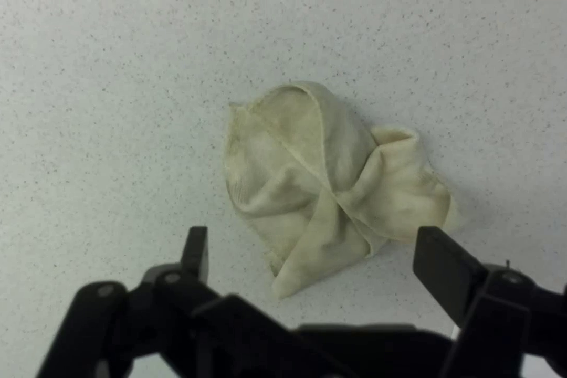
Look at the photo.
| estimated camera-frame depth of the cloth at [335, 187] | 27.4 cm. |
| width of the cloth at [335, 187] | 15.2 cm. |
